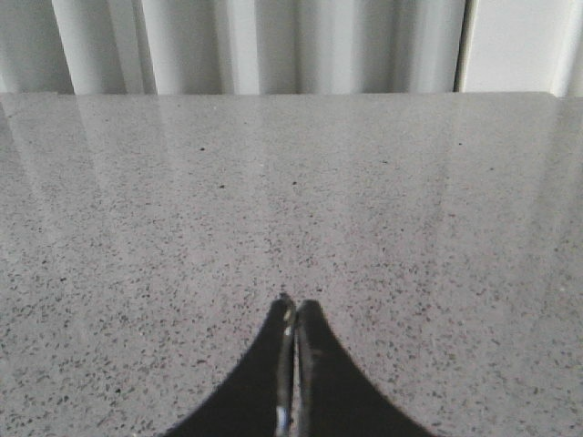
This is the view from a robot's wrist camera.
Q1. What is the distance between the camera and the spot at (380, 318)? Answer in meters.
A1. The spot at (380, 318) is at a depth of 0.227 m.

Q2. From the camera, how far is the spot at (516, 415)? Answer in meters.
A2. In camera coordinates, the spot at (516, 415) has a depth of 0.177 m.

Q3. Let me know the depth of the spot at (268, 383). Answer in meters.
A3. The distance between the lens and the spot at (268, 383) is 0.075 m.

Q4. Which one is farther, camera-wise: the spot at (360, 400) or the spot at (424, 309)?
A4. Of the spot at (360, 400) and the spot at (424, 309), the more distant from the viewpoint is the spot at (424, 309).

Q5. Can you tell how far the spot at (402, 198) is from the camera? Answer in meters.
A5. From the viewpoint of this photo, the spot at (402, 198) is 0.340 m away.

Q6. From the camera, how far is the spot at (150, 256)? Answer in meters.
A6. The range from the camera to the spot at (150, 256) is 0.279 m.

